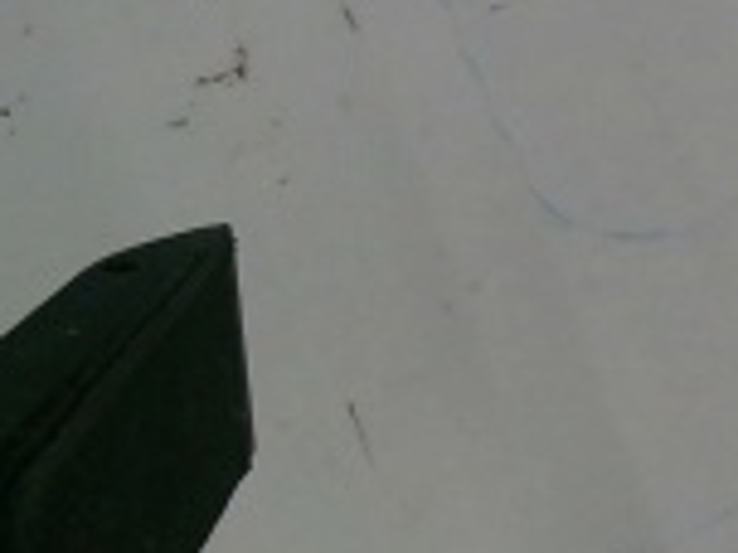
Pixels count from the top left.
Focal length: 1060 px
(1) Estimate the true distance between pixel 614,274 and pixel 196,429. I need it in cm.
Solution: 19.6 centimeters
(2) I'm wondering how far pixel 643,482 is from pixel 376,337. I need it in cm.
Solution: 7.8 centimeters
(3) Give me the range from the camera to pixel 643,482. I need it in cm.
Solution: 26.5 centimeters
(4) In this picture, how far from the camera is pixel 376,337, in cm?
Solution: 27.3 centimeters
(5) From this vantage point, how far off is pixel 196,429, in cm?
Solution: 9.3 centimeters
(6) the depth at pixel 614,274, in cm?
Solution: 27.3 centimeters
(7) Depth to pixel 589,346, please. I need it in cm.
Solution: 27.0 centimeters
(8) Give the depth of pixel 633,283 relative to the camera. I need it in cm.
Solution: 27.2 centimeters
